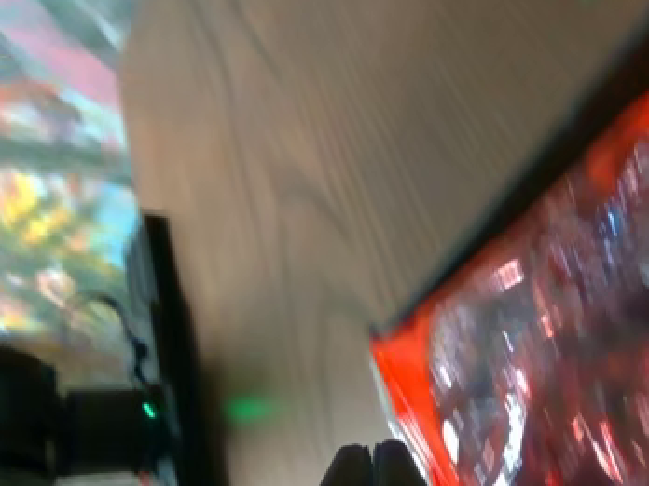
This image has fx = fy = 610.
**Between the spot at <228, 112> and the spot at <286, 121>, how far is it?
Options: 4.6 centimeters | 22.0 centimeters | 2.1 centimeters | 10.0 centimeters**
10.0 centimeters

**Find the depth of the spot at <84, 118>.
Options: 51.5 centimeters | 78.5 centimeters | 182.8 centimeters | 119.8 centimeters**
119.8 centimeters

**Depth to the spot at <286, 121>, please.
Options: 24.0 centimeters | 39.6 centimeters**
39.6 centimeters

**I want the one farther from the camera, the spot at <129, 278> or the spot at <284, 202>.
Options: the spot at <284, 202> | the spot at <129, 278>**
the spot at <129, 278>

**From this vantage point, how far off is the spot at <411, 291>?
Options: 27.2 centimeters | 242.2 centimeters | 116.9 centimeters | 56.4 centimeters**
27.2 centimeters

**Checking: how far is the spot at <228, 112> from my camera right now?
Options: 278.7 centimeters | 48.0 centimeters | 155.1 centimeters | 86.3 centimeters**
48.0 centimeters

